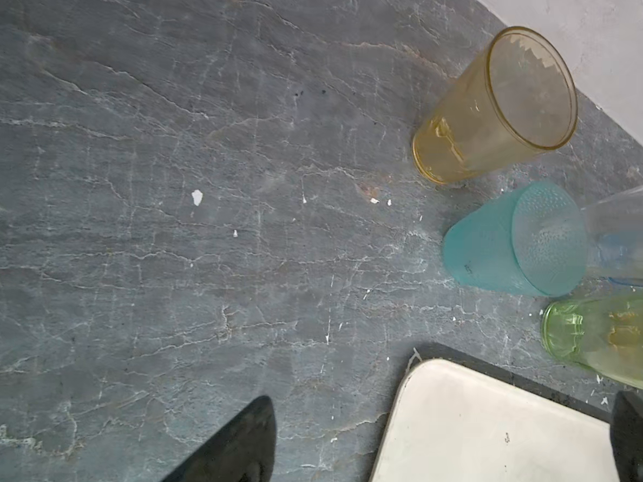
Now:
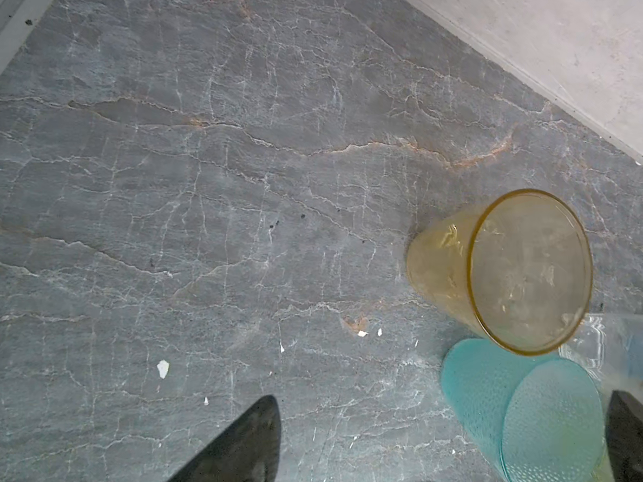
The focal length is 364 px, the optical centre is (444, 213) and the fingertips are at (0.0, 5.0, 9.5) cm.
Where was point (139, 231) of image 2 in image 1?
[180, 74]
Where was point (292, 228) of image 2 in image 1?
[314, 99]
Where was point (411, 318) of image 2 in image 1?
[415, 195]
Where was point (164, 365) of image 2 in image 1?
[198, 194]
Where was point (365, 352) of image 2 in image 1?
[376, 217]
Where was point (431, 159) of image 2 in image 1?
[431, 68]
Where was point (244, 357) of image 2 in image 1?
[271, 201]
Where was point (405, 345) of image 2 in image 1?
[411, 218]
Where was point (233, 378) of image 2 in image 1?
[260, 217]
